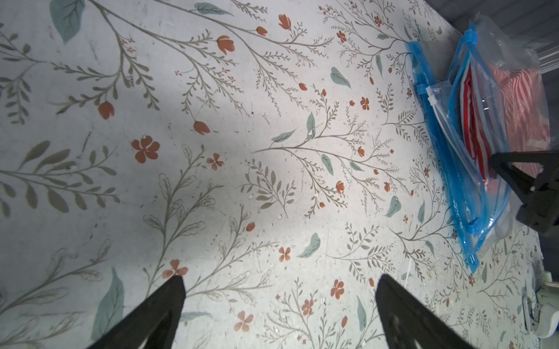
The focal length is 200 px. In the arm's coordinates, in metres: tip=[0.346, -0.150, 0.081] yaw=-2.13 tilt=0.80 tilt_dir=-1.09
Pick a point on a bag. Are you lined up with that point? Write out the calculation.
Bag: pixel (472, 193)
Where the gripper would land if lowered straight down: (241, 260)
Offset right in the picture: about 0.333 m
Offset up in the picture: about 0.061 m
Picture right, in the arm's axes = (cos(yaw), sin(yaw)) = (cos(-2.13), sin(-2.13)) = (-0.531, -0.848)
Picture up, in the arm's axes = (-sin(yaw), cos(yaw)) = (0.848, -0.531)
Move = offset right * picture right + offset up * picture up = 0.333 * (-0.531, -0.848) + 0.061 * (0.848, -0.531) = (-0.125, -0.315) m
Target = tip + move = (0.346, -0.150) + (-0.125, -0.315) = (0.221, -0.465) m
Distance to move = sqrt((-0.125)^2 + (-0.315)^2) = 0.339 m
Lined up (within 0.02 m)? 0.339 >= 0.02, so no
